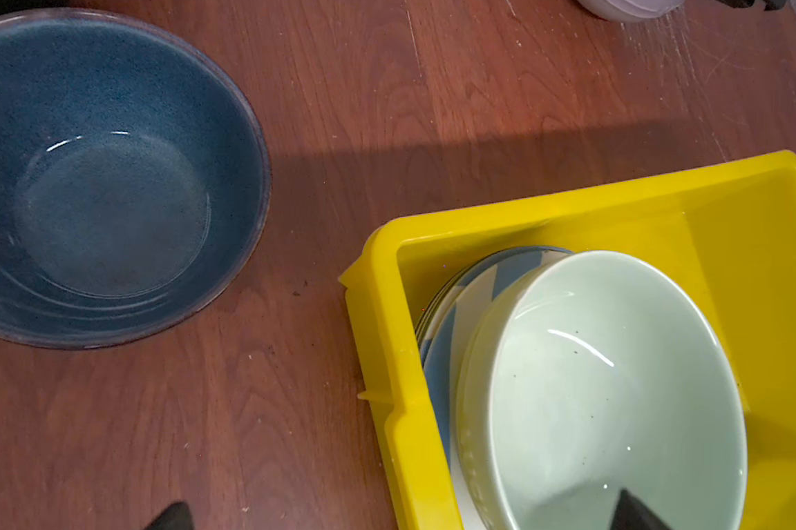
Would panning the wrist camera slightly left bring the blue bowl at (68, 156) nearer the image centre?
(A) no
(B) yes
Answer:
B
Would you be wrong to say the bright yellow plastic bin at (727, 226) is in neither the centre nor the left of the picture?
(A) no
(B) yes
Answer:
A
